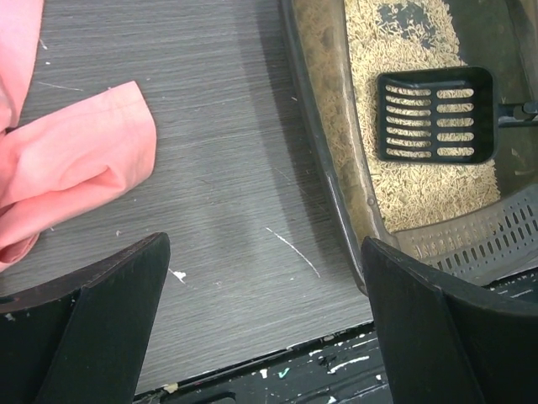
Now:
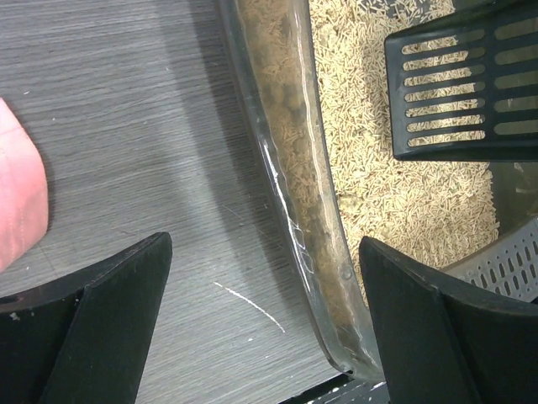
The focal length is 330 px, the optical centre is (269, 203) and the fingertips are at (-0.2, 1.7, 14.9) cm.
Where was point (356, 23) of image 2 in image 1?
[377, 41]
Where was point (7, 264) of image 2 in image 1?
[117, 196]
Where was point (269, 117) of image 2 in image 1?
[315, 92]
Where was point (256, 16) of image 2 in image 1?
[306, 31]
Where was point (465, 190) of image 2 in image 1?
[471, 172]
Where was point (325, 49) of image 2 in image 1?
[355, 56]
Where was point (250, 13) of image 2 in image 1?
[303, 29]
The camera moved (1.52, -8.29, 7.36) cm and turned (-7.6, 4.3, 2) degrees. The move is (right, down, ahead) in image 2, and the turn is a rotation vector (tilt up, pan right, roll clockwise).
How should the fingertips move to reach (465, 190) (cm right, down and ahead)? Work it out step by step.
Same point in image 1: (471, 172)
Lens distortion: small
Without the rotation = (471, 172) rotated by (7.6, -4.3, -2) degrees = (440, 123)
Disparity in y = 123 - 190 = -67 px
Pixels from centre = 123 - 203 = -80 px
Depth = (focal length × move down - pixels from centre × move ahead) / disparity = (330 × (-8.29) - (-80) × 7.36) / (-67) = (-2735.7 - (-588.8)) / (-67) = -2146.9 / (-67) = 32.0 cm
Right of the camera ≈ 19.2 cm
Down from the camera ≈ -1.3 cm
From the fingertips = (right, down, depth) - fingertips = (19.2, -1.3, 32.0) - (-0.2, 1.7, 14.9) = (19.4, -3.0, 17.1) cm
Would closing now pinch that exact spot? no
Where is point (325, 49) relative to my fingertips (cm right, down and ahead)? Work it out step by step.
Same point in image 1: (355, 56)
Lens distortion: small
Without the rotation = (355, 56) rotated by (7.6, -4.3, -2) degrees = (328, 0)
Disparity in y = 0 - 49 = -49 px
Pixels from centre = 0 - 203 = -203 px
Depth = (focal length × move down - pixels from centre × move ahead) / disparity = (330 × (-8.29) - (-203) × 7.36) / (-49) = (-2735.7 - (-1494.08)) / (-49) = -1241.62 / (-49) = 25.3 cm
Right of the camera = (x - centre x) × depth / focal length = (325 - 269) × 25.3 / 330 = 4.3 cm
Down from the camera = (y - centre y) × depth / focal length = (49 - 203) × 25.3 / 330 = -11.8 cm
From the fingertips = (right, down, depth) - fingertips = (4.3, -11.8, 25.3) - (-0.2, 1.7, 14.9) = (4.5, -13.5, 10.4) cm
Would closing now pinch that exact spot? no
